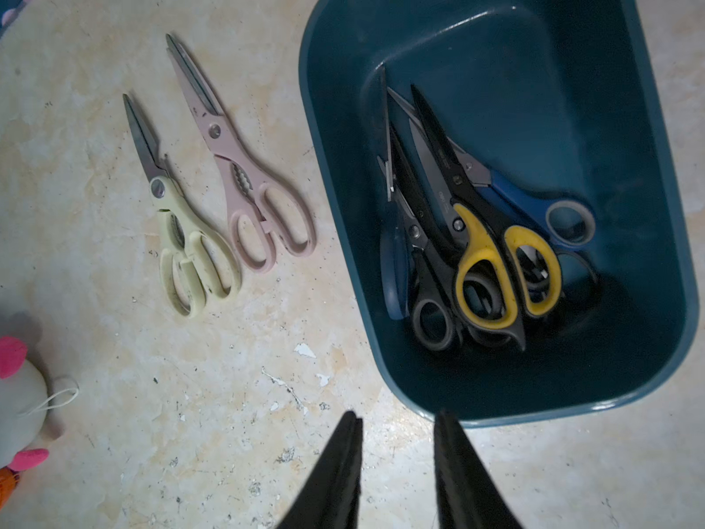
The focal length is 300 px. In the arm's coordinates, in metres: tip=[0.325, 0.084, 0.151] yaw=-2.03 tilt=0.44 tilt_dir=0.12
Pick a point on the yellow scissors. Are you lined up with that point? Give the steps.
Yellow scissors: at (497, 237)
Spot straight below the gripper: (424, 320)
Gap right in the image ≈ 0.044 m
Gap up in the image ≈ 0.055 m
Image right, in the arm's axes = (cos(yaw), sin(yaw)) = (cos(-2.03), sin(-2.03)) = (-0.443, -0.896)
Image up, in the arm's axes = (-sin(yaw), cos(yaw)) = (0.896, -0.443)
Move = gap right × image right + gap up × image up = 0.044 × (-0.443, -0.896) + 0.055 × (0.896, -0.443) = (0.030, -0.064) m
Goal = tip + move = (0.325, 0.084) + (0.030, -0.064) = (0.355, 0.020) m
Distance to move = √(0.030² + (-0.064)²) = 0.071 m
Lined up (within 0.02 m)? 0.071 ≥ 0.02, so no
